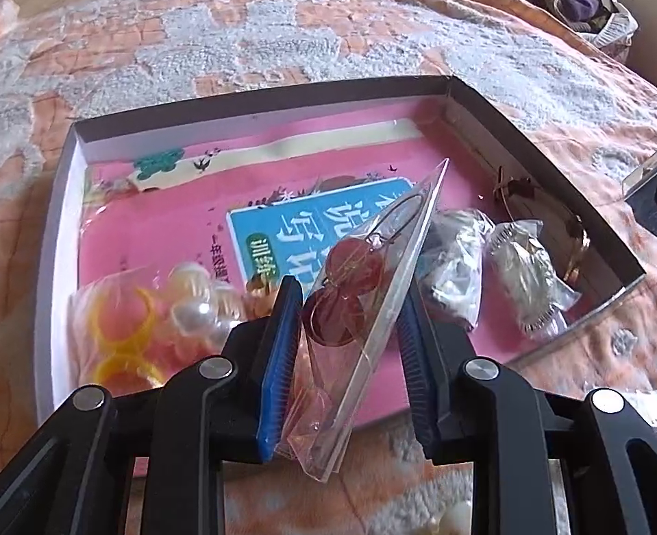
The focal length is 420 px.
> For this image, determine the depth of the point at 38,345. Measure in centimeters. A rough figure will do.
15
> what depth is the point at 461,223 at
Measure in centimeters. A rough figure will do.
22
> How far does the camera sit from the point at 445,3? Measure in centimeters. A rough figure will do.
53
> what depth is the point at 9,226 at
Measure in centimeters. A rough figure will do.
22
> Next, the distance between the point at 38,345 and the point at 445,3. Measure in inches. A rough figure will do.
26
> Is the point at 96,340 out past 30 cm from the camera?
no
